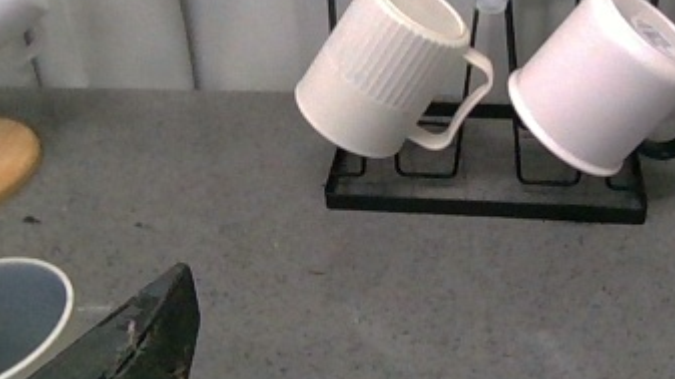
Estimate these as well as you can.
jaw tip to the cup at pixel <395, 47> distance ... 0.38 meters
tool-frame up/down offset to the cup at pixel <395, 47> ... down 0.14 meters
